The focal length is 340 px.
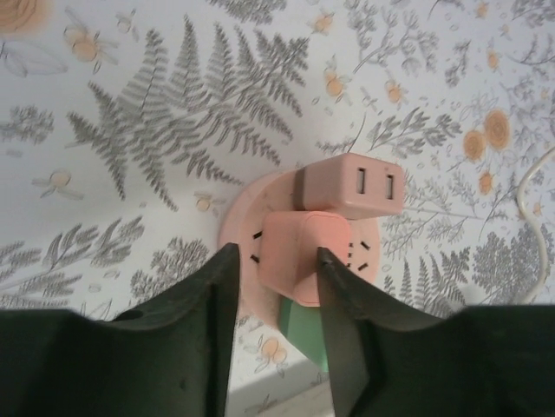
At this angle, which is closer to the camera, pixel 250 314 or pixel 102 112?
pixel 102 112

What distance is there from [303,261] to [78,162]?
12.4 cm

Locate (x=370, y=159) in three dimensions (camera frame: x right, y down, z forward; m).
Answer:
(0.046, -0.023, 0.160)

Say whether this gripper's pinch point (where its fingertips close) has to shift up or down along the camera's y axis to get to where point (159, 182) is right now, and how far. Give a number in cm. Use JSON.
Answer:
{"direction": "up", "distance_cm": 3.4}

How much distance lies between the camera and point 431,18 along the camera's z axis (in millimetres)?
287

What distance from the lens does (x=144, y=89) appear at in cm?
18.6

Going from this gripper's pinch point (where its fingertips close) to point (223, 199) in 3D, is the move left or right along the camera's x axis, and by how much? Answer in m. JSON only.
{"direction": "left", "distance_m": 0.032}

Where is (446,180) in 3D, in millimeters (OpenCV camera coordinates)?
(150, -25, 295)

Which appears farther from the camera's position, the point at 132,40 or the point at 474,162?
the point at 474,162

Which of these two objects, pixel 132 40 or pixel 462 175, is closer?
pixel 132 40

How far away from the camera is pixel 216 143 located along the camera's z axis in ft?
0.669

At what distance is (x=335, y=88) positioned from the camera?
0.797 ft

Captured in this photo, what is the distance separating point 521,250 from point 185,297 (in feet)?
1.251

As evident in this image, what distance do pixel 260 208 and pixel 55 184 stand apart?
103 mm

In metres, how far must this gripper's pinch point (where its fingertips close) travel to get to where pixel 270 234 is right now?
0.024

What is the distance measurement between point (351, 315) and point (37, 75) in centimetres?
18.3

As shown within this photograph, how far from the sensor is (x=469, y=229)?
31.0 centimetres

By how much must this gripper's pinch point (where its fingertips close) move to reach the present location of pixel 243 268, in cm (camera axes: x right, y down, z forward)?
(-1.7, 1.2, 2.7)

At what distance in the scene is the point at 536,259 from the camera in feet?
1.180

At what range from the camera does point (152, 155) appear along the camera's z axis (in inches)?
7.40

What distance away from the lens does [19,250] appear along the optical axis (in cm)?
16.1

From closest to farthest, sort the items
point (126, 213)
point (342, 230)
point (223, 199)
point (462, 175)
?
point (342, 230) → point (126, 213) → point (223, 199) → point (462, 175)

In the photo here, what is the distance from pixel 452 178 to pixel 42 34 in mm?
308

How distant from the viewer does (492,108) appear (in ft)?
1.069

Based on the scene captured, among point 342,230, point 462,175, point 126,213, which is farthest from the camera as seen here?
point 462,175

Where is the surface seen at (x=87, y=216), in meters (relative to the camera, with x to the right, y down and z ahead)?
(-0.096, 0.004, 0.174)

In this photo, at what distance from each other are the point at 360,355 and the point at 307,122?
0.191 m
